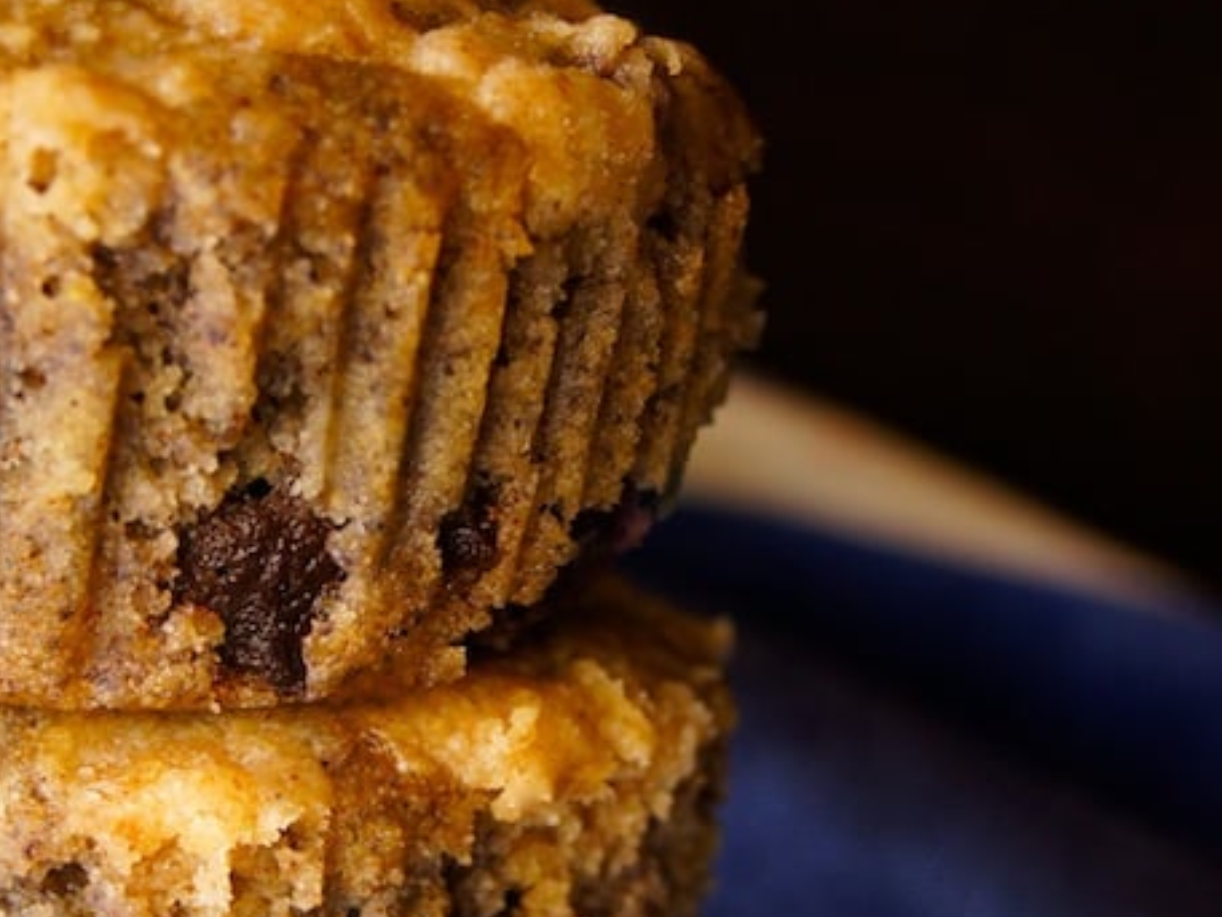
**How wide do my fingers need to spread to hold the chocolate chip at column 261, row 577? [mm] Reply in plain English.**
Best guess: 10 millimetres.

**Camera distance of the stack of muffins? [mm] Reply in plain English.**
Roughly 250 millimetres.

